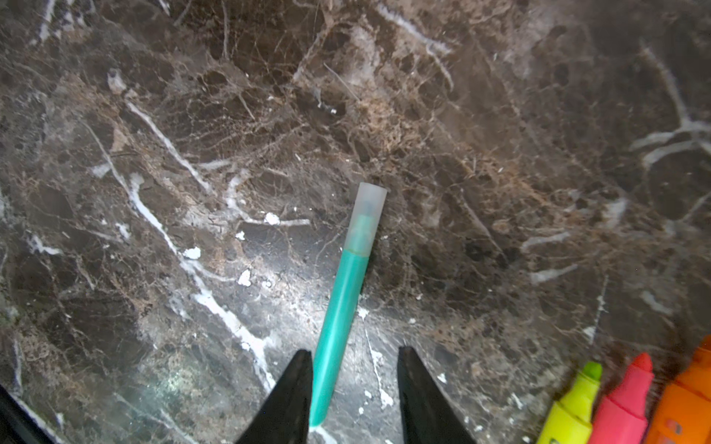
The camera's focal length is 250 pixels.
(1) does the camera sit more than 6.9 centimeters from the surface at column 283, row 122
(A) No
(B) Yes
Solution: B
(2) Tell me the distance from the viewpoint to the surface at column 130, row 279.
(A) 9.6 centimeters
(B) 16.9 centimeters
Solution: B
(3) From where the camera stands, is the surface at column 618, row 201 or the surface at column 85, row 228 closer?
(A) the surface at column 85, row 228
(B) the surface at column 618, row 201
Solution: B
(4) What's the depth of the surface at column 559, row 275 in this frame?
(A) 18.9 centimeters
(B) 12.9 centimeters
Solution: B
(5) Can you tell how far the surface at column 625, row 30 is from the camera?
(A) 12.2 centimeters
(B) 3.1 centimeters
(C) 6.2 centimeters
(D) 24.1 centimeters
Solution: A
